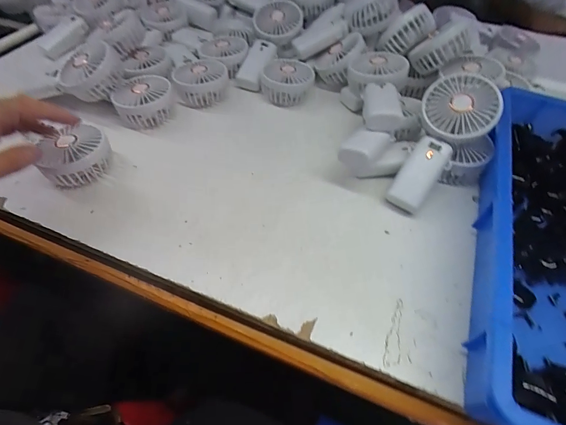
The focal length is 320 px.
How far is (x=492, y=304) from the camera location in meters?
0.269

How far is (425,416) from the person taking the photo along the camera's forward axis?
0.971ft

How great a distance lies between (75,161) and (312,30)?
45.0cm

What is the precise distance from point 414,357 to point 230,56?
53.6 cm

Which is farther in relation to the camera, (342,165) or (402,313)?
(342,165)

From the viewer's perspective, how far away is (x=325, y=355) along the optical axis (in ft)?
1.021

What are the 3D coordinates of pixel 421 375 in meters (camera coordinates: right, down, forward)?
(0.127, 0.149, 0.293)

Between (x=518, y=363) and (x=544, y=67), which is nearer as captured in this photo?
(x=518, y=363)

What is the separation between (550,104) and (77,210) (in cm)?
63.0

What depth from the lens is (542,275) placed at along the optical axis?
349 mm

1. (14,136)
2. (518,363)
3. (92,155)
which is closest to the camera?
(518,363)

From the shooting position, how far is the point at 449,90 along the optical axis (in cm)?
41.7

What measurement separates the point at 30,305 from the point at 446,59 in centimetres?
70.9

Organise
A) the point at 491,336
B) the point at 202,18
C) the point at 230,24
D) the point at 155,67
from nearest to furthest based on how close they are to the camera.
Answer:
the point at 491,336
the point at 155,67
the point at 230,24
the point at 202,18

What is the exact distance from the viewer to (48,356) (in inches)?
17.36

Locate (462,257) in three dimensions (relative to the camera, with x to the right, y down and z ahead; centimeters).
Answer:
(20.4, 5.1, 36.6)

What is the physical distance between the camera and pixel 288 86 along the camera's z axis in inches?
20.21

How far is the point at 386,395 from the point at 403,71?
16.97 inches

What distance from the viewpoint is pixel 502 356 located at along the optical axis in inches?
9.14

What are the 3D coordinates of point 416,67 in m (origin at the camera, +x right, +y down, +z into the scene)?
(0.218, -0.236, 0.522)

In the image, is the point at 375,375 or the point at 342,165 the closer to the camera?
the point at 375,375

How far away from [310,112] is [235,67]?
0.542 ft

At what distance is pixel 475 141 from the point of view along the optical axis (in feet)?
1.350
